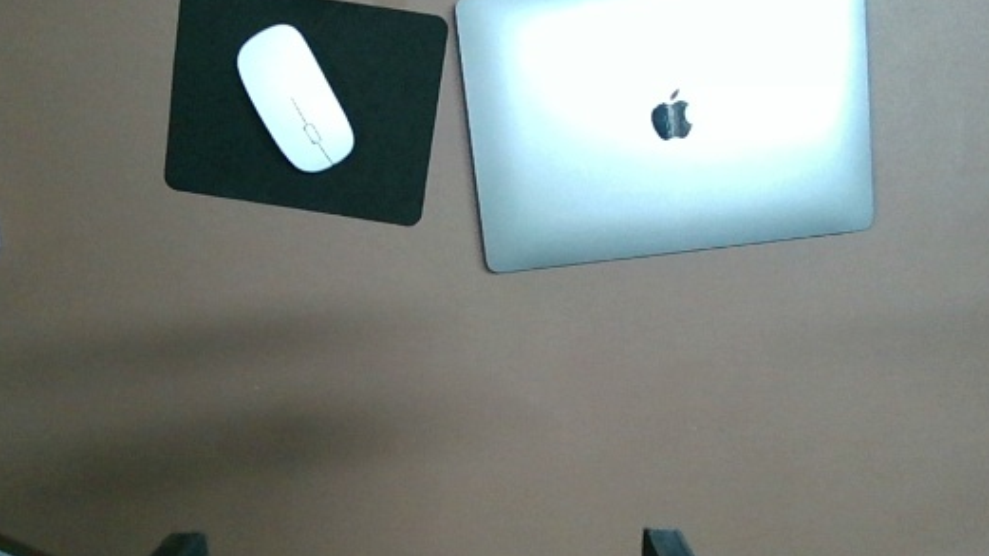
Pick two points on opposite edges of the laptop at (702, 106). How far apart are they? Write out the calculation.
True size ≈ 30.0 cm
Edge pixels: (471, 135), (865, 87)
Apparent size = sqrt((865 - 471)^2 + (135 - 87)^2) = 397 px
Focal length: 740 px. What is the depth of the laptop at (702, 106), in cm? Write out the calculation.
Distance = focal length * true size / apparent size = 740 * 30.0 / 397 = 55.9 cm
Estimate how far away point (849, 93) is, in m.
0.552
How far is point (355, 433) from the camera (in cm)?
61.1
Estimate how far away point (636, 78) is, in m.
0.554
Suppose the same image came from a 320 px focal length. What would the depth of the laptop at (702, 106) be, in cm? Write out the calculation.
Distance = focal length * true size / apparent size = 320 * 30.0 / 397 = 24.2 cm
